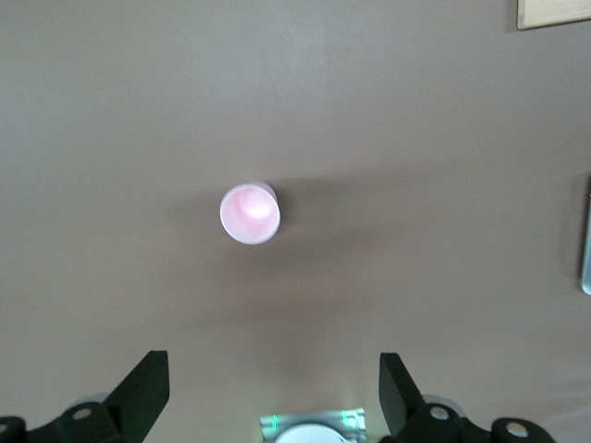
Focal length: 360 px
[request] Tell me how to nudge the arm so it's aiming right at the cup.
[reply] 61 mm left and 49 mm up in the end effector's frame.
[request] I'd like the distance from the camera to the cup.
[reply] Its depth is about 533 mm.
